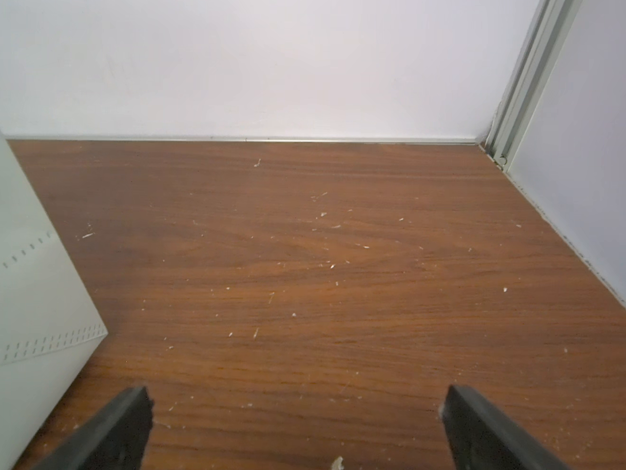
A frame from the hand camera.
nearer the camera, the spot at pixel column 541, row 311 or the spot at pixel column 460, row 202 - The spot at pixel column 541, row 311
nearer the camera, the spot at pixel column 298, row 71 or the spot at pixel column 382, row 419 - The spot at pixel column 382, row 419
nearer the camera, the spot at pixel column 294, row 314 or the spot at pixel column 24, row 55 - The spot at pixel column 294, row 314
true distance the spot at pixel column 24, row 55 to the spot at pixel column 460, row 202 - 58.5 cm
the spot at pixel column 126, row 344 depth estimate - 21.5 cm
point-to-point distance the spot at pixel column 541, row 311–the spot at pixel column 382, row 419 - 15.2 cm
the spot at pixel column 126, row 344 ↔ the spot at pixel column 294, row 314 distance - 12.1 cm
